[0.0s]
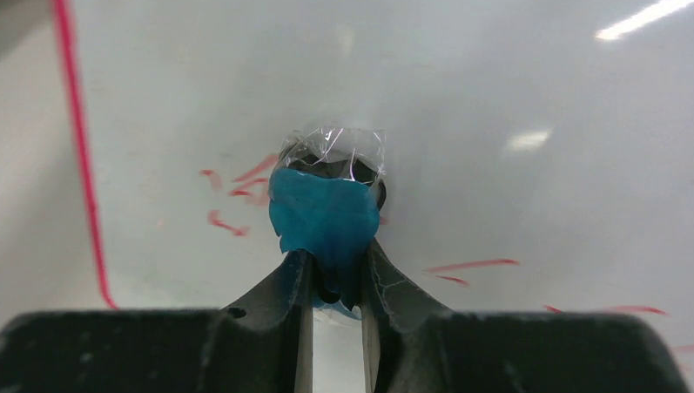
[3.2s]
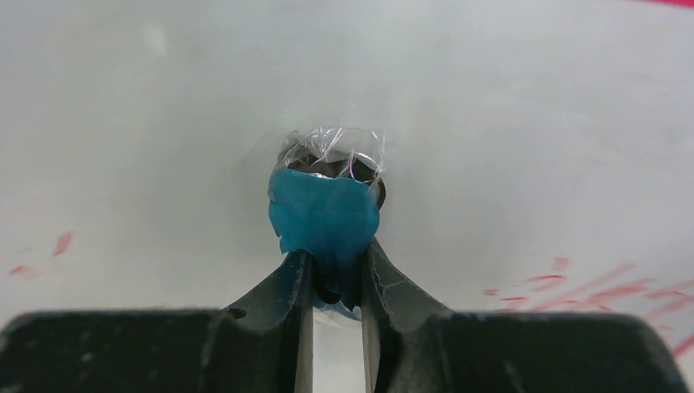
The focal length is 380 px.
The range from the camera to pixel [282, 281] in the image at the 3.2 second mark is 96 mm.
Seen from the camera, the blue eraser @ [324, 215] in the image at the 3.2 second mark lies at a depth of 110 mm.
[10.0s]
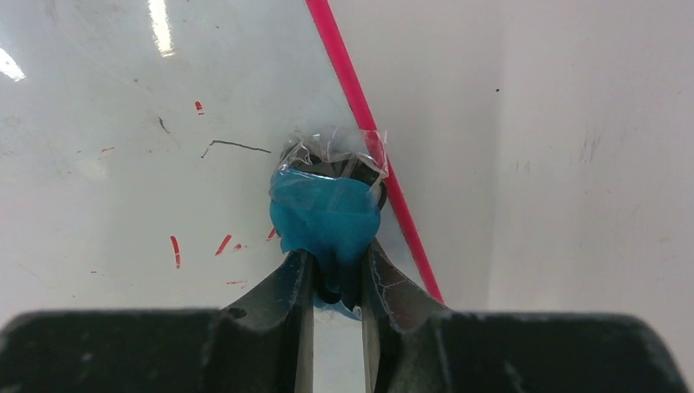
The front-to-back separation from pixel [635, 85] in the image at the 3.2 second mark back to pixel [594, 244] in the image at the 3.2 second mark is 29 mm.
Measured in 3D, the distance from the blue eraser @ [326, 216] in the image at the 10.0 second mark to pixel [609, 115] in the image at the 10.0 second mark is 275 mm.
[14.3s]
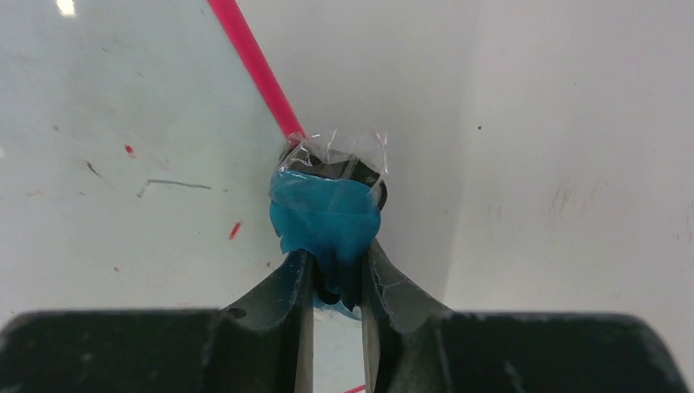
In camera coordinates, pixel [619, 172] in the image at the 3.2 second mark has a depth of 165 mm.
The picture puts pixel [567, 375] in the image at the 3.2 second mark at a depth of 31 mm.
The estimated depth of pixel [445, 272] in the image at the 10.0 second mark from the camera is 286 mm.
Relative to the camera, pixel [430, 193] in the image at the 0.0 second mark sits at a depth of 313 mm.
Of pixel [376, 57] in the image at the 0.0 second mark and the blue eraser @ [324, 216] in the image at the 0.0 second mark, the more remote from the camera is pixel [376, 57] in the image at the 0.0 second mark.
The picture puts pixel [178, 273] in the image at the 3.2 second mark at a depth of 183 mm.
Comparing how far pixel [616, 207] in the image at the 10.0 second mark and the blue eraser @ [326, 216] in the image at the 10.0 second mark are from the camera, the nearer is the blue eraser @ [326, 216] in the image at the 10.0 second mark.
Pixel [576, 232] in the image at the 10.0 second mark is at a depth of 275 mm.
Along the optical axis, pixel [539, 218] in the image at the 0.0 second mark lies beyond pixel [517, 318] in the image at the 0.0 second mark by 286 mm.
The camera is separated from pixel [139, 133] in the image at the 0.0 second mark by 295 mm.
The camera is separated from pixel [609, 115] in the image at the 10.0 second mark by 287 mm.
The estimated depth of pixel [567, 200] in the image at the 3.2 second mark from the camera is 171 mm.
